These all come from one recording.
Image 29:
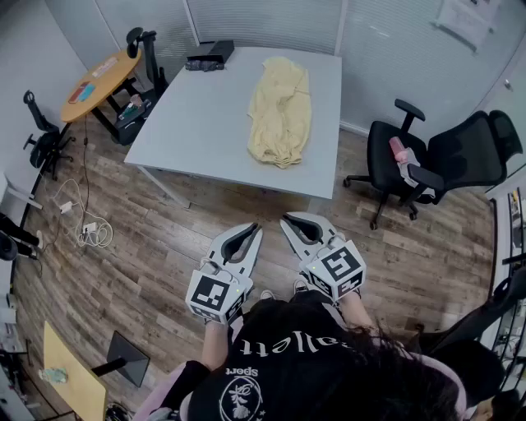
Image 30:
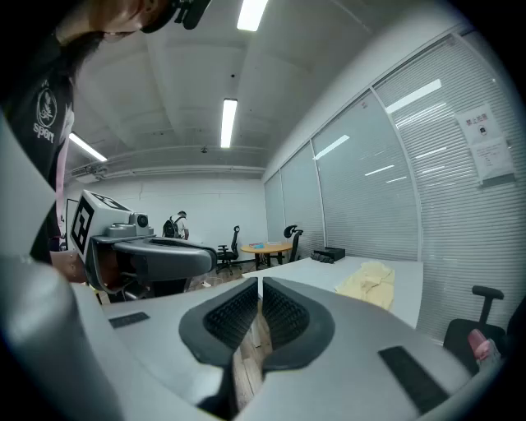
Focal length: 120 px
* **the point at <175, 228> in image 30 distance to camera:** 207 cm
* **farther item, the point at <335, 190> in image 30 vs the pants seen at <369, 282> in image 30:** the point at <335, 190> in image 30
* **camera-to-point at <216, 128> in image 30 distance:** 271 cm
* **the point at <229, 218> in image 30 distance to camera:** 333 cm
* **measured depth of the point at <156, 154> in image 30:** 278 cm
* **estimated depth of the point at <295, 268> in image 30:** 96 cm
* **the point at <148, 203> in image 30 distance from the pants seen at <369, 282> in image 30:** 446 cm
